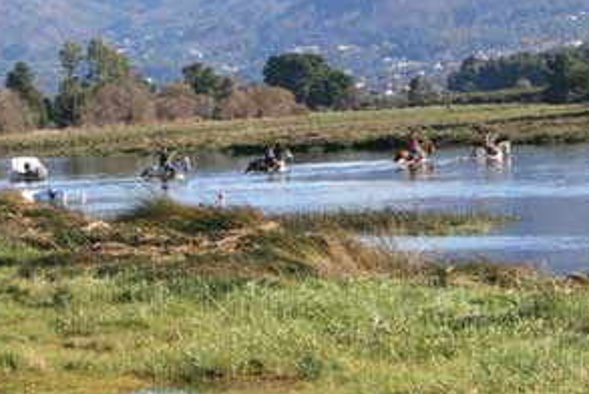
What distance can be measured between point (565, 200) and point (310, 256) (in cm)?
2979

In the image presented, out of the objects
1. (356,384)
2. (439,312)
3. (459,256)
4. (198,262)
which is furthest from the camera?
(459,256)

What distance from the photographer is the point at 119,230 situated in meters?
40.4

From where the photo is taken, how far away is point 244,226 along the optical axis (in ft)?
130

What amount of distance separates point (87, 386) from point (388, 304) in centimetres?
541

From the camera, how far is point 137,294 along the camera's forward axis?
27147 millimetres

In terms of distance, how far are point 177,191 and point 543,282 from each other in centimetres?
4999

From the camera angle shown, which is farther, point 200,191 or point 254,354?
point 200,191

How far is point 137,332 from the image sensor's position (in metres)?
23.6

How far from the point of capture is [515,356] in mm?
18804

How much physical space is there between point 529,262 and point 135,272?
10.5m

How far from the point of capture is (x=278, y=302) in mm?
24702

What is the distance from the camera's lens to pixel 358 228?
50231 millimetres

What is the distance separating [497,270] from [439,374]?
43.4 feet

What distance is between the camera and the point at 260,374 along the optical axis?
19979mm

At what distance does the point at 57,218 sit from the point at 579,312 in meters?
22.7

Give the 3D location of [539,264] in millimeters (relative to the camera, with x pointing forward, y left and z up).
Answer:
(38109, -5112, -1410)

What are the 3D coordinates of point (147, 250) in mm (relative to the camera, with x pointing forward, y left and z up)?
(35790, 2826, -1026)

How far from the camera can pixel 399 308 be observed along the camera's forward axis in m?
23.3

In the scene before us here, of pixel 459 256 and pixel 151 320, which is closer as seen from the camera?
pixel 151 320

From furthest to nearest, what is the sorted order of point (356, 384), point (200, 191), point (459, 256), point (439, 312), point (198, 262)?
1. point (200, 191)
2. point (459, 256)
3. point (198, 262)
4. point (439, 312)
5. point (356, 384)

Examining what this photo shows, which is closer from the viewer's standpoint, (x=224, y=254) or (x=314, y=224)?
(x=224, y=254)

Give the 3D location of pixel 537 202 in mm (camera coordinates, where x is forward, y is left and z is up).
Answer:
(59161, -7876, -171)
